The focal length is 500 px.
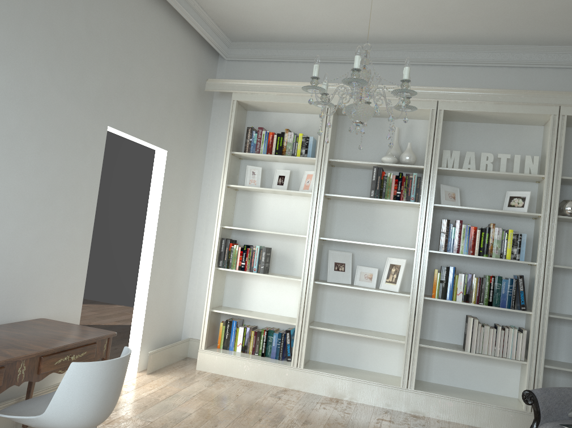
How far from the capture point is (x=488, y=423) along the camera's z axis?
4.09 m

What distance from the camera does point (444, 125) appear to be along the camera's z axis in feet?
15.6

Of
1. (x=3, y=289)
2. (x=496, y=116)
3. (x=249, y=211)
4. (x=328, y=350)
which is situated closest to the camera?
(x=3, y=289)

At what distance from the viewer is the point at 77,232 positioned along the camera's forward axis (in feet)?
11.4

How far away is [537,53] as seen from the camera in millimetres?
4556

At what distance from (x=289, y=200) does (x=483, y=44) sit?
2.33 metres

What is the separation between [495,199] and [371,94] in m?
2.53

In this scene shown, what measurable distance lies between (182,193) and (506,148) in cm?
307

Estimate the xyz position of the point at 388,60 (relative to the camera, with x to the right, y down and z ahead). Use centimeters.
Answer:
(100, -150, 490)

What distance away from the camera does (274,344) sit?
187 inches

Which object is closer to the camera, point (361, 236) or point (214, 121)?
point (361, 236)

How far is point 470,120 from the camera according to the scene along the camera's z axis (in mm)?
4639

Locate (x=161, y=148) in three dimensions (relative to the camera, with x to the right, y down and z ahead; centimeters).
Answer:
(-112, -58, 448)

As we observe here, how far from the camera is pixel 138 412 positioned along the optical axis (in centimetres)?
352

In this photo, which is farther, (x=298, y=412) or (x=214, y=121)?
(x=214, y=121)

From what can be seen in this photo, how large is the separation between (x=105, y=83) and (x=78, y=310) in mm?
1635

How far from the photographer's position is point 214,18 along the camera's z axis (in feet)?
15.6

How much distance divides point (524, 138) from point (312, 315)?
253 cm

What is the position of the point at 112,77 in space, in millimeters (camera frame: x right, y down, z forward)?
(-1275, -1003, 3686)

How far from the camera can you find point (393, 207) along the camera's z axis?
15.8ft

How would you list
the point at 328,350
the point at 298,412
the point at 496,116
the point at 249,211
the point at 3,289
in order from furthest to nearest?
the point at 249,211
the point at 328,350
the point at 496,116
the point at 298,412
the point at 3,289

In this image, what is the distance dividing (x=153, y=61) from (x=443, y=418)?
12.6 feet

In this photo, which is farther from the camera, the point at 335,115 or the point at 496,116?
the point at 335,115
